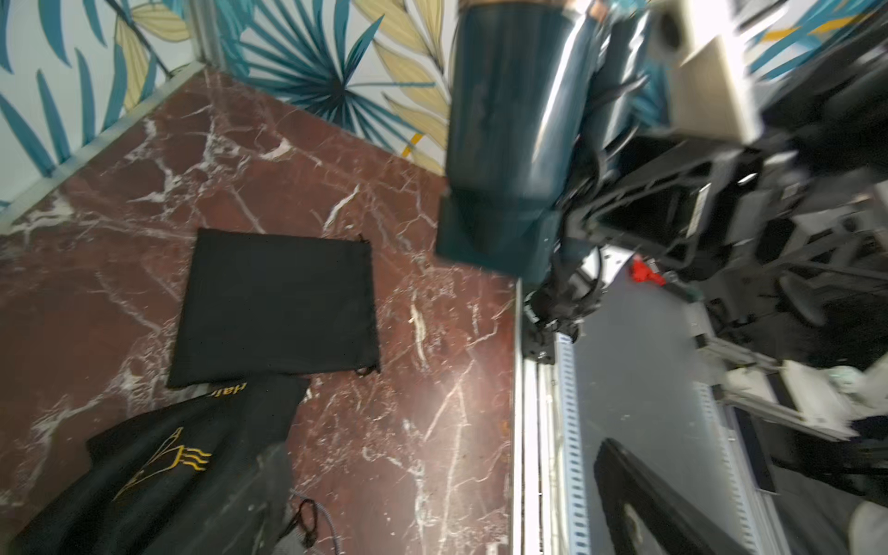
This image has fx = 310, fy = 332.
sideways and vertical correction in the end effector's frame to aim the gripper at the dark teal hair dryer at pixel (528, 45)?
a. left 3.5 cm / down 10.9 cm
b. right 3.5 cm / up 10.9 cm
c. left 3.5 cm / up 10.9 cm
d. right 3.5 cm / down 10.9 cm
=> b
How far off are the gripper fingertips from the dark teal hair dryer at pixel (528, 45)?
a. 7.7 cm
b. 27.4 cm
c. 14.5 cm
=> c
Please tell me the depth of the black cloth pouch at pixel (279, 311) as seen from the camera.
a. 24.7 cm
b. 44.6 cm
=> b
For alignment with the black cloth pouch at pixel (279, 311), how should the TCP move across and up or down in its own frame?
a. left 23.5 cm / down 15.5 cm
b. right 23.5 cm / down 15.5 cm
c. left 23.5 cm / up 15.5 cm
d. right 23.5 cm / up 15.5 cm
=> a
